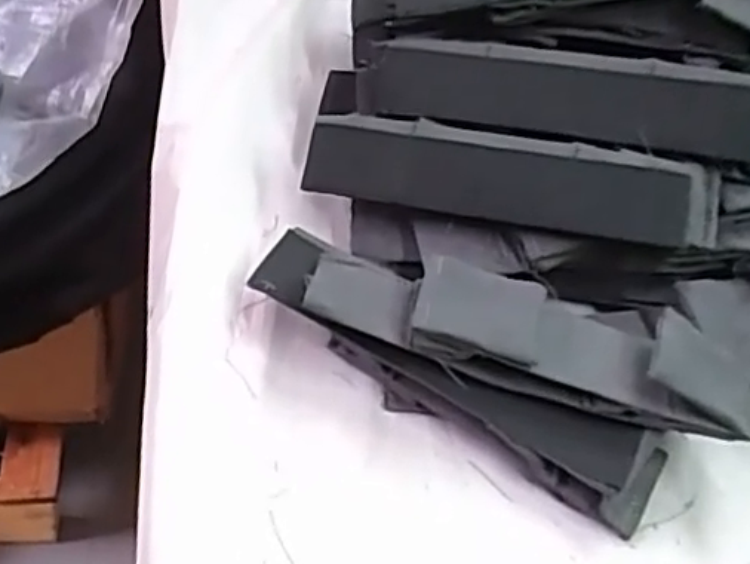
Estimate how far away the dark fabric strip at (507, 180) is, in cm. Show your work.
Edges: (308, 147), (715, 210)
Physical span ≈ 20.7 cm
Span in pixels = √((715 - 308)² + (210 - 147)²) = 412 px
Focal length ≈ 890 px
Distance = focal length · physical span / span in pixels = 890 · 20.7 / 412 = 44.7 cm
